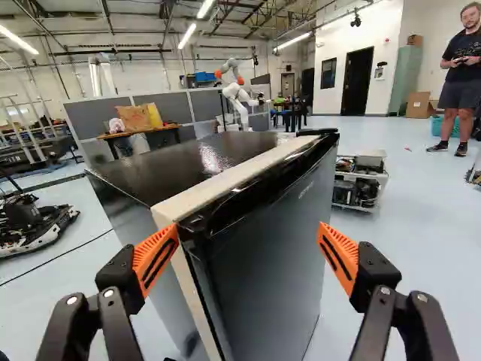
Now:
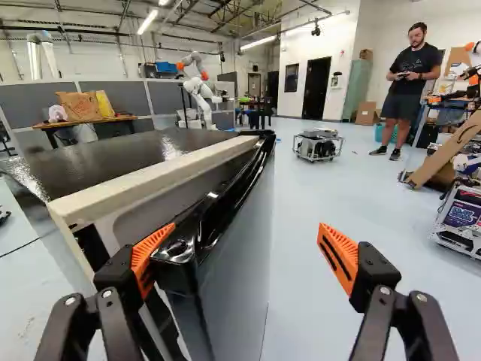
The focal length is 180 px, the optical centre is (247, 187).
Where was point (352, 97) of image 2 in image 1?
[400, 88]
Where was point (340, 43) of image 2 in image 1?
[383, 31]
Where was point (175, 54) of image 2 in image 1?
[211, 63]
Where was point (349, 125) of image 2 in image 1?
[399, 120]
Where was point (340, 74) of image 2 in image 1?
[385, 63]
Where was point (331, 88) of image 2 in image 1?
[375, 80]
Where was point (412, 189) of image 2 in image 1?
out of view
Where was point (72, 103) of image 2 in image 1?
[128, 116]
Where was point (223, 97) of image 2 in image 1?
[260, 99]
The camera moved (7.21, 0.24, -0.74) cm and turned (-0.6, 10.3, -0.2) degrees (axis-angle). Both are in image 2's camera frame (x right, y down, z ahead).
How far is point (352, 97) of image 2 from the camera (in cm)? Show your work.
In image 1: (400, 88)
Lens distortion: small
Without the rotation = (400, 88) rotated by (0.6, -10.3, 0.2) degrees = (352, 98)
Parallax in y = 98 − 97 = 1 px, too small to triangulate
Depth ≈ 596.2 cm
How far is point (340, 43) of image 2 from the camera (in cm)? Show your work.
In image 1: (383, 31)
Lens distortion: too large to triangulate
Depth ≈ 574.1 cm
